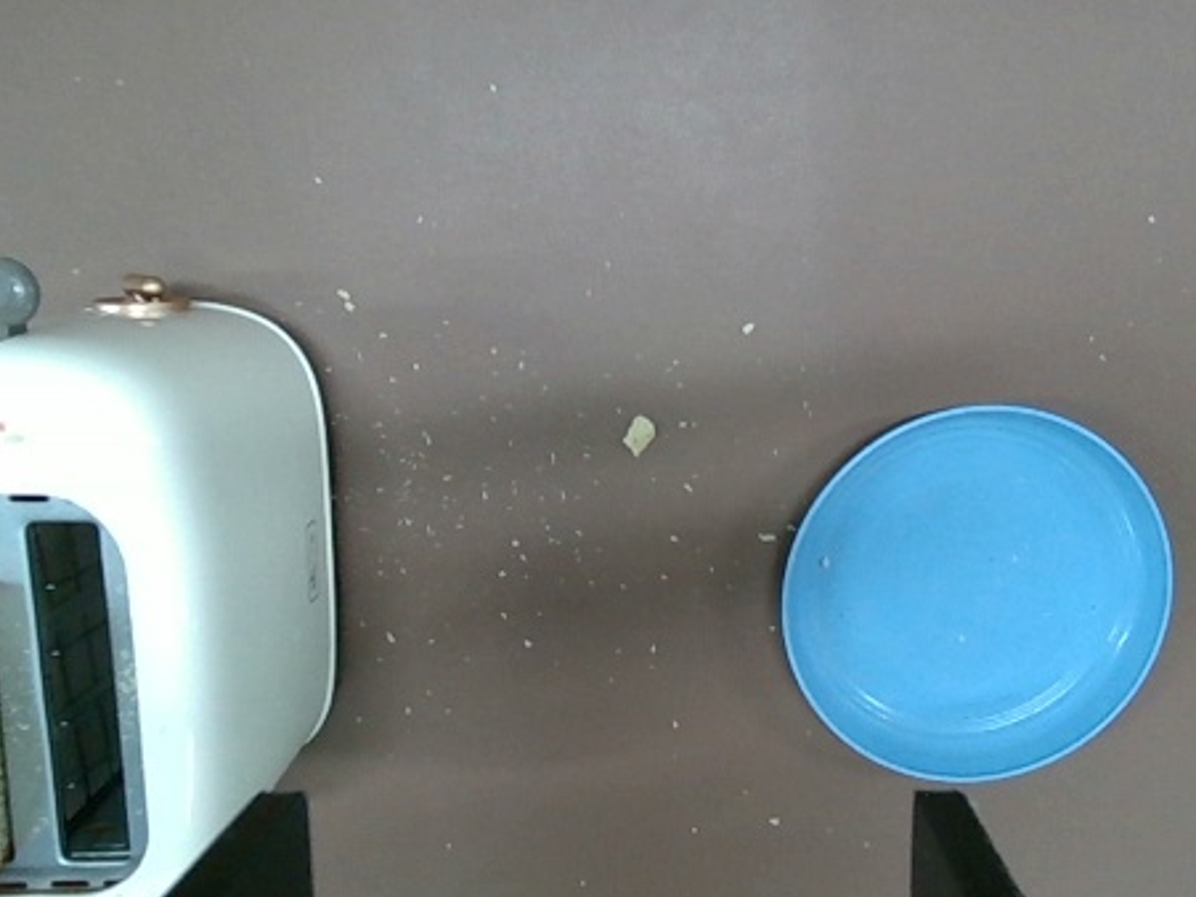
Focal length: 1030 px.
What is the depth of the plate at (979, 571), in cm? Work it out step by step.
Actual size ≈ 19.7 cm
Edge pixels: (783, 594), (1170, 594)
Size in pixels = 1170 - 783 = 387 px
Depth = focal length * actual size / size in pixels = 1030 * 19.7 / 387 = 52.4 cm
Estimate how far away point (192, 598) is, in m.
0.360
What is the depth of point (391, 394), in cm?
50.3
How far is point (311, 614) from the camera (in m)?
0.481
